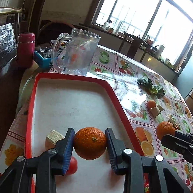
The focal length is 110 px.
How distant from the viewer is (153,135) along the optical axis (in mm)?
274

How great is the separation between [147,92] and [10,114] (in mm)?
519

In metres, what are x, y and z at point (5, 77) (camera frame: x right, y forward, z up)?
(-0.310, 0.270, 0.072)

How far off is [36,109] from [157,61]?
1.932m

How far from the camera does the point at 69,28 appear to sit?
1.397m

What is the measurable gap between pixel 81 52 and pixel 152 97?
1.226 ft

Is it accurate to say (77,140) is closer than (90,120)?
Yes

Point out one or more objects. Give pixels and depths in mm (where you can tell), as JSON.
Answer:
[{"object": "red thermos", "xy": [26, 49], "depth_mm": 294}, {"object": "orange", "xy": [90, 143], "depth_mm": 95}, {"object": "clear jug", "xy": [77, 53]}]

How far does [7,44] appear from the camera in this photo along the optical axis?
0.397 m

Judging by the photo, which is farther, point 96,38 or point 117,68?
point 117,68

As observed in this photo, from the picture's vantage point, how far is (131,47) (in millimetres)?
1403

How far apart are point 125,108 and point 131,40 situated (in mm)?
1484

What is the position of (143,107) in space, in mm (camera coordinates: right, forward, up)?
(168, 361, -38)

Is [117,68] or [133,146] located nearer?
[133,146]

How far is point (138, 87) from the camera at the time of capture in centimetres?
45.9

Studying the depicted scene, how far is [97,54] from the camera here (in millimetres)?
473

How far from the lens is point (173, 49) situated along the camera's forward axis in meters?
1.482

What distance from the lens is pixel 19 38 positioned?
261mm
